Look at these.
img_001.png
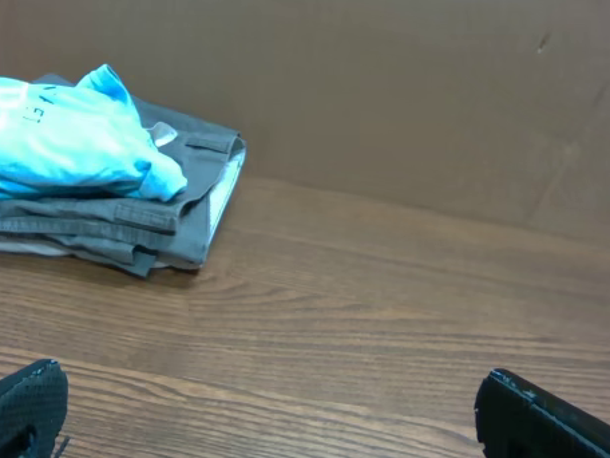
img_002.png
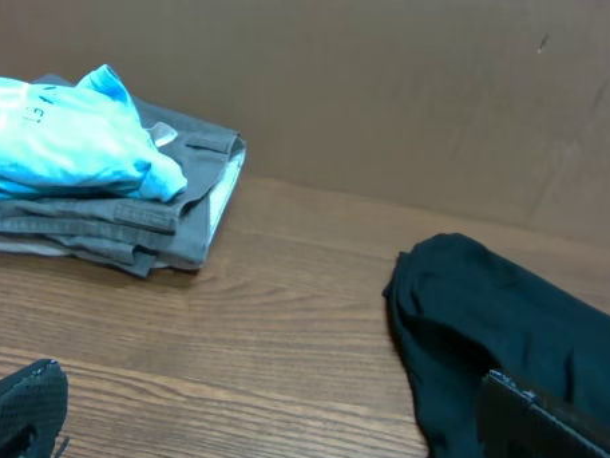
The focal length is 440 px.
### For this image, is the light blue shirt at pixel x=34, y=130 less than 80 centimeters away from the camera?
yes

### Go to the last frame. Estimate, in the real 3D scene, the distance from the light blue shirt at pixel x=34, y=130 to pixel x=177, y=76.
approx. 24.9 centimeters

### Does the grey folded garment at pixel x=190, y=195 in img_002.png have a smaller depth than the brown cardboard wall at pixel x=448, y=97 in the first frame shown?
yes

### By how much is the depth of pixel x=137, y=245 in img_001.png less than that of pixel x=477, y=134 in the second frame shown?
24.7 centimeters

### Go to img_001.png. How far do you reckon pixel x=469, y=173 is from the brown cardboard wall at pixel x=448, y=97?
approx. 11.7 centimeters

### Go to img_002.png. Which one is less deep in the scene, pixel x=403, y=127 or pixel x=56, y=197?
pixel x=56, y=197

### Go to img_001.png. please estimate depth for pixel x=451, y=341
approx. 39.6 centimeters

